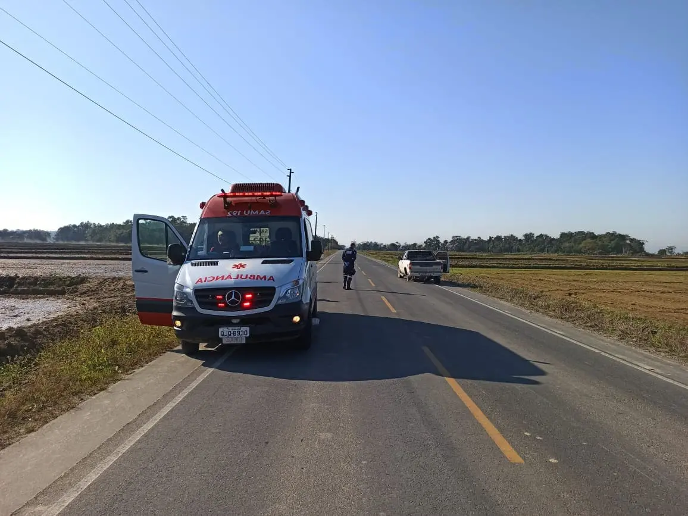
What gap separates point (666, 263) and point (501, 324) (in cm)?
7970

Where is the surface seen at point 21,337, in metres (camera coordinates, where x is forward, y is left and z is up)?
(10.12, 6.95, -1.70)

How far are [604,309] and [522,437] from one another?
551 inches

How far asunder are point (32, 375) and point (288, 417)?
4607 millimetres

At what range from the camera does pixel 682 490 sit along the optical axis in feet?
11.8

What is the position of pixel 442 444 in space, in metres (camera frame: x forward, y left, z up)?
(4.31, -0.90, -1.71)

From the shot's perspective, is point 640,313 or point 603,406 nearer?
point 603,406

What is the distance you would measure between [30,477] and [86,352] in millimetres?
4401

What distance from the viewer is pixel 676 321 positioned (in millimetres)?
15914

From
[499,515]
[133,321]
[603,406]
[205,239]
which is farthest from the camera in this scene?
[133,321]

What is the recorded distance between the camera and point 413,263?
26.1m

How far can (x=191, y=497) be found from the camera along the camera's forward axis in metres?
3.38

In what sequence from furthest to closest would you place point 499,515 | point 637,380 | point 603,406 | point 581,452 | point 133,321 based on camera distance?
1. point 133,321
2. point 637,380
3. point 603,406
4. point 581,452
5. point 499,515

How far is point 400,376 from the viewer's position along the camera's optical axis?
6.63 m

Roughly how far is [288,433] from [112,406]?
2.29m

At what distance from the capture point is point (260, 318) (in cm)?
714

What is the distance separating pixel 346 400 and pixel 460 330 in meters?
5.72

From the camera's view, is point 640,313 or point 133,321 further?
point 640,313

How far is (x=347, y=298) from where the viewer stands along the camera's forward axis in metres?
16.9

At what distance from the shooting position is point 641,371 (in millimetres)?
7535

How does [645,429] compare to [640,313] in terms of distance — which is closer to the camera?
[645,429]

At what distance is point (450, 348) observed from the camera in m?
8.62

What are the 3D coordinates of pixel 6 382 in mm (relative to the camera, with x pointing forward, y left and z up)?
(6746, 4842, -1792)
